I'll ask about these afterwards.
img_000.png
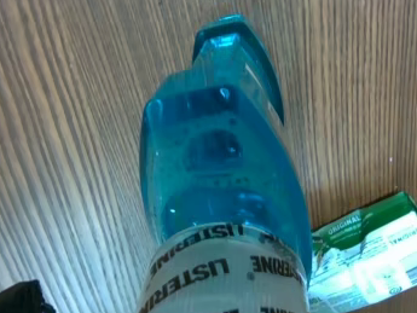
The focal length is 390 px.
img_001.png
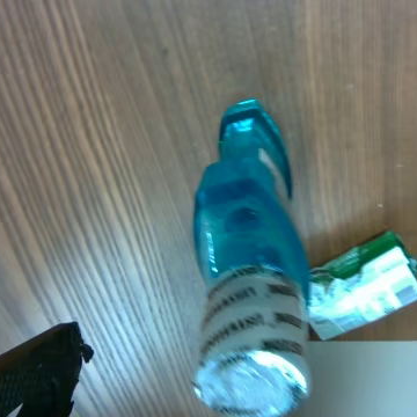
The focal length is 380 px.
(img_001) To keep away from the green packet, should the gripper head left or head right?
Left.
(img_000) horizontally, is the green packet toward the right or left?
Right.
